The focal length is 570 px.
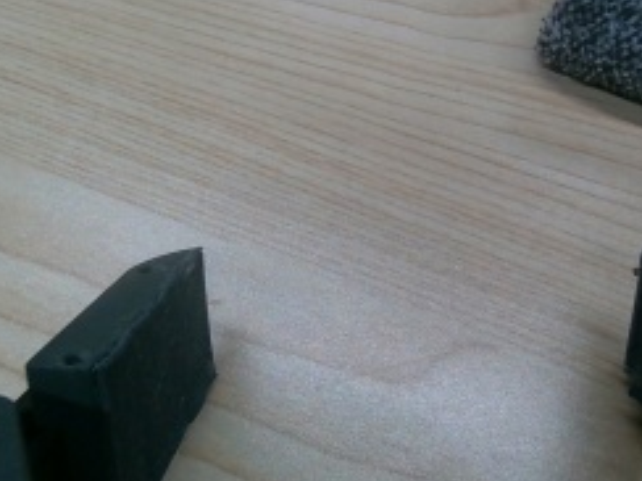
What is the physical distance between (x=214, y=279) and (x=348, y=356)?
0.030 m

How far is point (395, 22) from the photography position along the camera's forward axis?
147 millimetres

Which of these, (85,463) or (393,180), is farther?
(393,180)

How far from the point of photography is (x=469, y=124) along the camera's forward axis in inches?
5.04

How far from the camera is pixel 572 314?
0.103m

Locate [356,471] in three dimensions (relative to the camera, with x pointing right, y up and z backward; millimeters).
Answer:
(6, -38, -93)

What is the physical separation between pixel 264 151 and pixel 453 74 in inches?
1.94

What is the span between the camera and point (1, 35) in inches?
6.07

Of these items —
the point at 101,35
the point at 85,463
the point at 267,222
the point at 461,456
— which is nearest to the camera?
the point at 85,463

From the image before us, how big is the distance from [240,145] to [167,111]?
0.021 m

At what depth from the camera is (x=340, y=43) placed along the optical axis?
0.474ft

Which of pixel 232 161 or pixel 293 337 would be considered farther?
pixel 232 161

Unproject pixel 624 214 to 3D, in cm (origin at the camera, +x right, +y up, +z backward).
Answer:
(6.3, 0.5, -11.3)

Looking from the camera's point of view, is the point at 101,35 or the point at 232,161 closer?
the point at 232,161

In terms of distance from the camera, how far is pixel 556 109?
12.8 centimetres

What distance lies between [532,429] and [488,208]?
0.147ft

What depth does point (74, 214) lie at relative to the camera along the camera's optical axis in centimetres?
12.4

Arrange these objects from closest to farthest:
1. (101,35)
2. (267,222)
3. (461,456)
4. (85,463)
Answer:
(85,463) → (461,456) → (267,222) → (101,35)

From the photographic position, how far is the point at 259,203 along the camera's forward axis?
0.398 ft

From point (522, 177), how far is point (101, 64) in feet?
0.343

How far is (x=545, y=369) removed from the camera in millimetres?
98

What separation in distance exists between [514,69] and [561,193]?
0.037 metres

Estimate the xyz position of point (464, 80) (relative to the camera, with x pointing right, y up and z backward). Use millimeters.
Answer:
(34, 38, -135)
